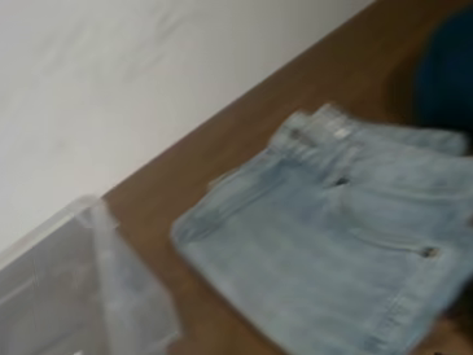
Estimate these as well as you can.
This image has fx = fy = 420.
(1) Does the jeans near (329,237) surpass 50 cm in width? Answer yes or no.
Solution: no
